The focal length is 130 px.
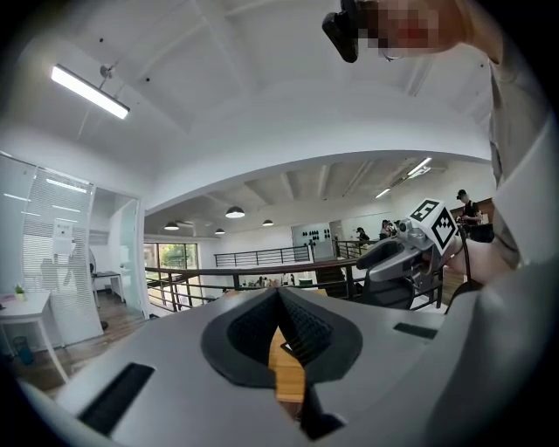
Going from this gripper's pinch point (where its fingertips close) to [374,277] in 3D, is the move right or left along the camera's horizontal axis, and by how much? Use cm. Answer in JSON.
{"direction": "right", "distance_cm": 15.0}

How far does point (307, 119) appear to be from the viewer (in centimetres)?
142.0

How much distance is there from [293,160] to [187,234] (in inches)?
233.89

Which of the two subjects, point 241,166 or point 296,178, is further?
point 296,178

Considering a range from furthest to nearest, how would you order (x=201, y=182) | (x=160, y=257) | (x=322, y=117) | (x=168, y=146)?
(x=160, y=257) > (x=168, y=146) > (x=201, y=182) > (x=322, y=117)

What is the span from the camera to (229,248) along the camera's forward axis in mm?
7474

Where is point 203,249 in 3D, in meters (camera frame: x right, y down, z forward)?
(-4.275, 1.516, 6.941)

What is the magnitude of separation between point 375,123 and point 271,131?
1.370m

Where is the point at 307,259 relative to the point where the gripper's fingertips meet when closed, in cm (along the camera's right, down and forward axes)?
(158.3, 184.4, 643.2)

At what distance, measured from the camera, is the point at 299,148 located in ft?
4.552

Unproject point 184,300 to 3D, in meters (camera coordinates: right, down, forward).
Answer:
(-4.607, 3.891, 5.195)

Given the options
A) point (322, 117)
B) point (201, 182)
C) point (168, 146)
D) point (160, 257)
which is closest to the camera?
point (322, 117)

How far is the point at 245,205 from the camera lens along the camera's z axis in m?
6.245

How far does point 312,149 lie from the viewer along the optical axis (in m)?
1.350

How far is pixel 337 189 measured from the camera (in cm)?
565.1

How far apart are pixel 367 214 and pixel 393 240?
7119 millimetres

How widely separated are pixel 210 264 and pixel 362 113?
8.768 metres

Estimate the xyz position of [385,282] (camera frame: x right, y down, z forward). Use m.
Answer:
(0.176, 0.096, 0.166)

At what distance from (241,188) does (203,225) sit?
255.7cm

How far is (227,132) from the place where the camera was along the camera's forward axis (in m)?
1.701

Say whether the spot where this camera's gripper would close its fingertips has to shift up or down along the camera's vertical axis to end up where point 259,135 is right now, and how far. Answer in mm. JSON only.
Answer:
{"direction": "up", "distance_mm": 1215}

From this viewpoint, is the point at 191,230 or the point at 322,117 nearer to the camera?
the point at 322,117

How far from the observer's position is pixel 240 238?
7.352m

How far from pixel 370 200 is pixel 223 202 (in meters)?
7.181

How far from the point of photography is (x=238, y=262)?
7.299m

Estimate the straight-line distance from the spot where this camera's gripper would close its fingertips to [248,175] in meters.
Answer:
1.615

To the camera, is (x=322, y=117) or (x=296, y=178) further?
(x=296, y=178)
